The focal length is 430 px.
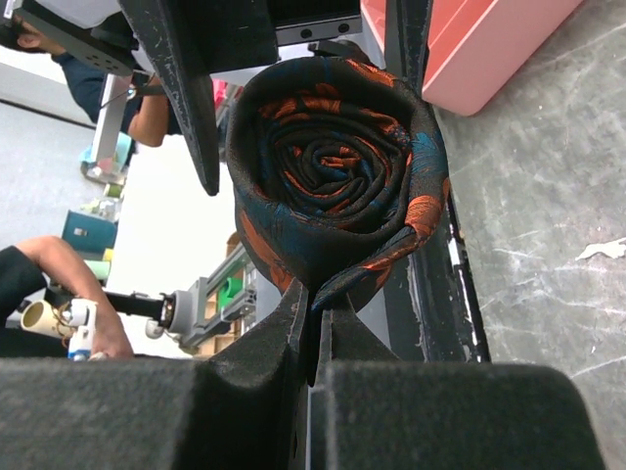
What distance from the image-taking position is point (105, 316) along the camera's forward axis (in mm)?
967

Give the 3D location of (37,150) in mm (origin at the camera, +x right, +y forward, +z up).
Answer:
(-1898, 3016, 585)

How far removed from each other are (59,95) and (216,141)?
11.728ft

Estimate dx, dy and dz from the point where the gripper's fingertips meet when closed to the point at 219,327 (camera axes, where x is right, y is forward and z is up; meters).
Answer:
(-0.217, 0.841, -0.195)

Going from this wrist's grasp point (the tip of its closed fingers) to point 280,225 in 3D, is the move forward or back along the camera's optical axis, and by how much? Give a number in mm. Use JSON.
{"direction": "back", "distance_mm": 33}

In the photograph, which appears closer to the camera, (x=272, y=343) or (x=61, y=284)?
(x=272, y=343)

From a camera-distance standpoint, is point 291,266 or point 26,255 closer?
point 291,266

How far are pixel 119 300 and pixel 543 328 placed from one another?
0.940 m

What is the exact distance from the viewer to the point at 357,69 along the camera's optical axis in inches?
5.42

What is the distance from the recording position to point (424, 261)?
0.472 m

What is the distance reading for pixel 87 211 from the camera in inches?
108.05

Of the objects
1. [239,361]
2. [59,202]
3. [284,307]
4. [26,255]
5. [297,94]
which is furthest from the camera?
[59,202]

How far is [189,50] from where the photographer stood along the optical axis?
190 millimetres

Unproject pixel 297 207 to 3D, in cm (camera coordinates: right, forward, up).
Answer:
(-0.5, 13.2, 0.9)

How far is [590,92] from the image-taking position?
0.345 metres

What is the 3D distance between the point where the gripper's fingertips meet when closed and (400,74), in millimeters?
98

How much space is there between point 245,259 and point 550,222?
27.23 inches

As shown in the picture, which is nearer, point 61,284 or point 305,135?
point 305,135

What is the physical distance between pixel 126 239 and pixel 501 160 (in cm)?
252.4

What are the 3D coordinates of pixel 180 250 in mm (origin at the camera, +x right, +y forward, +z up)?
(-818, 2679, -94)

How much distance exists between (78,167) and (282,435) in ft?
11.430

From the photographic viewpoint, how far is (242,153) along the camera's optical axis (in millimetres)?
128

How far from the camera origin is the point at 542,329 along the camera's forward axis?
13.31 inches

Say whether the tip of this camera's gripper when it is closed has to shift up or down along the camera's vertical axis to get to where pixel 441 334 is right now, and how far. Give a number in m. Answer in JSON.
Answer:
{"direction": "down", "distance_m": 0.084}

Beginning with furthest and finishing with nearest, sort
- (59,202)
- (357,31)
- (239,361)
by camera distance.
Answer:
(59,202), (357,31), (239,361)

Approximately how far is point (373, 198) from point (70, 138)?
358.8 cm

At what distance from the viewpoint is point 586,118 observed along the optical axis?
1.128 feet
